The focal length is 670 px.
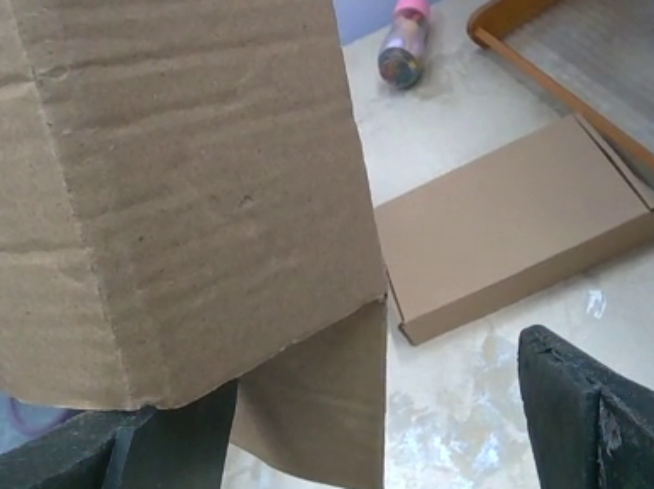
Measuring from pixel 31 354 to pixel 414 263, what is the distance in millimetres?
429

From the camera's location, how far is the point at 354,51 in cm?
82.4

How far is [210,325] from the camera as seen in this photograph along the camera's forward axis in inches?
4.24

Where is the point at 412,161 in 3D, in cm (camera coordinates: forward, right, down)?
(64.6, 8.4, -8.1)

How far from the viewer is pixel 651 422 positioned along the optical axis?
82 mm

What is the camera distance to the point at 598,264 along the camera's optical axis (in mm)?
479

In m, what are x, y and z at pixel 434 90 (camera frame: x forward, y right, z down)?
(0.702, 0.114, -0.163)

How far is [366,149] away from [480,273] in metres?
0.25

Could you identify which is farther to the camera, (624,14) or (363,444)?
(624,14)

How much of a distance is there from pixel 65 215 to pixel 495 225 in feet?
1.45

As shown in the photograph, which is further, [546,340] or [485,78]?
[485,78]

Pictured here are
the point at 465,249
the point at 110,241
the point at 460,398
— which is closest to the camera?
the point at 110,241

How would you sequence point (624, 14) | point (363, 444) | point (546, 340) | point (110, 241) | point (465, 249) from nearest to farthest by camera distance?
point (110, 241) → point (546, 340) → point (363, 444) → point (465, 249) → point (624, 14)

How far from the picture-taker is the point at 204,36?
0.350 ft

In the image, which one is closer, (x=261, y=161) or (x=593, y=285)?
(x=261, y=161)

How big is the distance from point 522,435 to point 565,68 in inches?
14.77

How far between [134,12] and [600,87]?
1.901 feet

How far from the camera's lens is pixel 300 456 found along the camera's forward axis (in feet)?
0.51

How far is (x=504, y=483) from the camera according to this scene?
0.41 m

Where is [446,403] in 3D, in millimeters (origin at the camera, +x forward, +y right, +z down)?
(467, 85, 113)

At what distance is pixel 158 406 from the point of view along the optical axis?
0.10m

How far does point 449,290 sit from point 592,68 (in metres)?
0.29

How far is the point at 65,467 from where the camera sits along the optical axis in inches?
2.86
